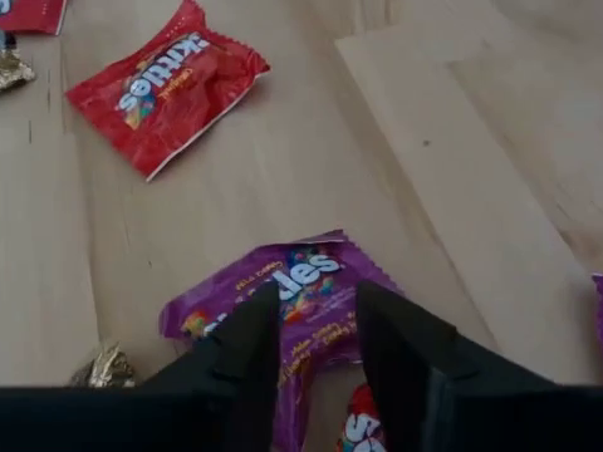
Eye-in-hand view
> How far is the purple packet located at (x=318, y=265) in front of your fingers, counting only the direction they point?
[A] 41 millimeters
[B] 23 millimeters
A
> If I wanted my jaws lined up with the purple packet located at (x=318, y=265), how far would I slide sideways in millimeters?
Right by 6 millimeters.
